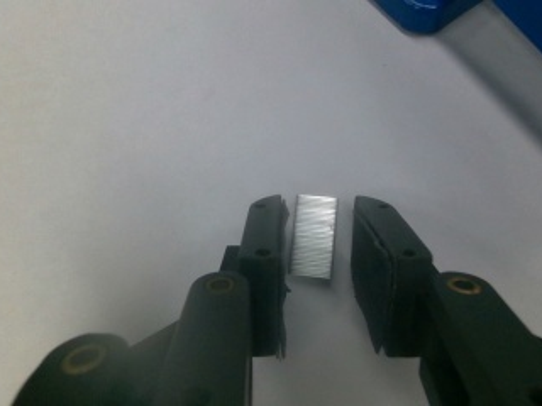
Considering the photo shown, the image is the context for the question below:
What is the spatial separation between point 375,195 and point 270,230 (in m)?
0.05

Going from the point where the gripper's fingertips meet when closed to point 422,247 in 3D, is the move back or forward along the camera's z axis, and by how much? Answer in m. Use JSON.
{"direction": "back", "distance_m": 0.041}

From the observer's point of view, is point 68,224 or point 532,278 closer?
point 532,278

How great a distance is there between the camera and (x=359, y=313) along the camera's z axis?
0.355 feet

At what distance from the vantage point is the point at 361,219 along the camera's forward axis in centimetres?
8.6

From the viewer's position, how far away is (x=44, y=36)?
0.15 metres

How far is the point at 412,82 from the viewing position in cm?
12.2

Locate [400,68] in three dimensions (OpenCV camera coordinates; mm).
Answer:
(44, -46, 123)

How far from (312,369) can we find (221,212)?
0.182 feet

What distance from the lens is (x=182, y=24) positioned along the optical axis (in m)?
0.14

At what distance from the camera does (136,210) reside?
12.5 cm

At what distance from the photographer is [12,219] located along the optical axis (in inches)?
5.12

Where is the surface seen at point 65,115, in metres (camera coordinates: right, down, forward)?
(-0.075, -0.032, 0.136)

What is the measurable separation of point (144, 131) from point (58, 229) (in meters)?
0.04

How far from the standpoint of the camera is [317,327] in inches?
4.29

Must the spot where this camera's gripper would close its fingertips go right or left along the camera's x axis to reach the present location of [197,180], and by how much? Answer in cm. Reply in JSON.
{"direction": "left", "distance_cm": 3.8}

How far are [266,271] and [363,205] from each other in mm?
32

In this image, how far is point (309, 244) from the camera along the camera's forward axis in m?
0.09

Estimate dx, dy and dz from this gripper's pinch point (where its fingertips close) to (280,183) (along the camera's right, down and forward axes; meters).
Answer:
(-0.010, -0.013, 0.008)

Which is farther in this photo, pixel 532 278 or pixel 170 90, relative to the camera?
pixel 170 90

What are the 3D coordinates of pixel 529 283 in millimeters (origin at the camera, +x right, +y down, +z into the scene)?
(75, 23, 103)

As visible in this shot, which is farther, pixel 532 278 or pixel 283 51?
pixel 283 51

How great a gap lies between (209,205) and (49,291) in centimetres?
5.9

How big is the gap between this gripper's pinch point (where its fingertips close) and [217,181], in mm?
35

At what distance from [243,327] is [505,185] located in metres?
0.10
